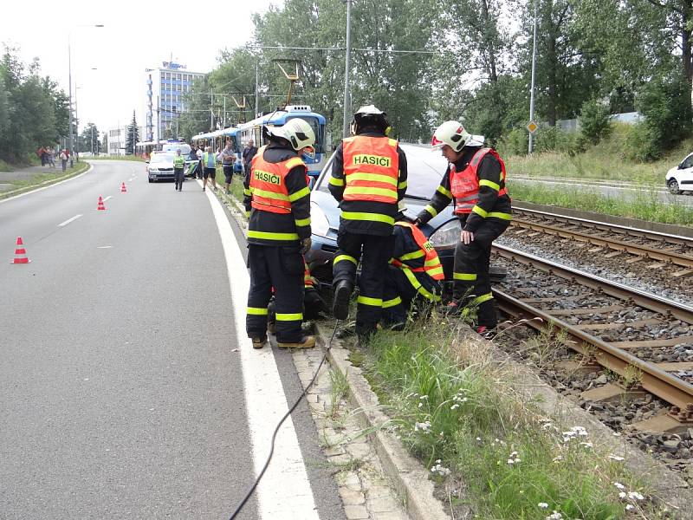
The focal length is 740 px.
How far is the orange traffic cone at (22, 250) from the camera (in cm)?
1092.2
